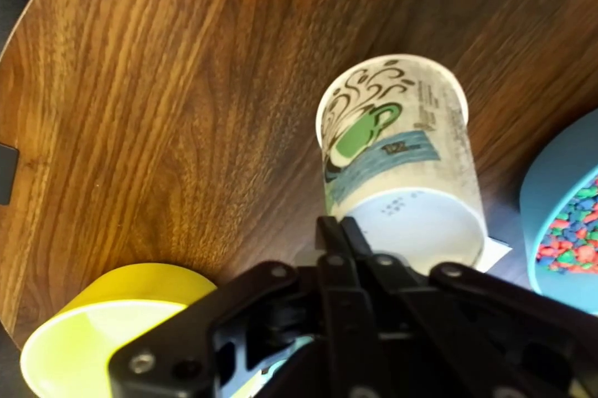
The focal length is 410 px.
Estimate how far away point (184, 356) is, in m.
0.088
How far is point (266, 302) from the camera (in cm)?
11.1
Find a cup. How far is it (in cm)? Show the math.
Position in the image: (396, 132)
Endpoints: (324, 177), (471, 154)
Size in the image = √((471 − 324)² + (177 − 154)²) = 149 px
True size ≈ 6.4 cm
Depth = focal length × true size / size in the image = 410 × 6.4 / 149 = 17.6 cm
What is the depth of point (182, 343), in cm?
9.1
